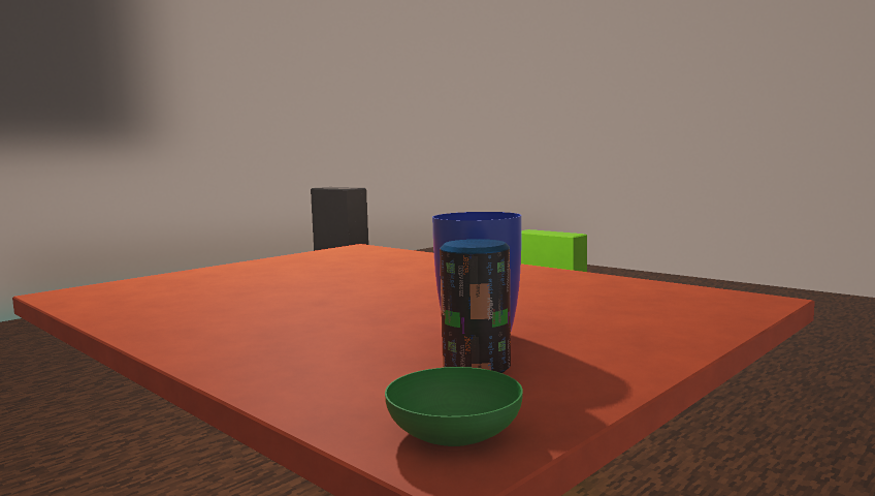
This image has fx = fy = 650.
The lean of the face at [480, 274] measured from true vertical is 0 deg.
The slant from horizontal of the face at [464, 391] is 52 deg.
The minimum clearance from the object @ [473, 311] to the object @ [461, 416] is 66 millimeters.
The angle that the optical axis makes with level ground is 8 deg.
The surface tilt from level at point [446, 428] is 76 deg.
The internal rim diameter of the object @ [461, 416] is 99 millimeters.
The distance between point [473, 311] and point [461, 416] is 169 millimeters.
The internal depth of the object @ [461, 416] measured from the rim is 32 millimeters.
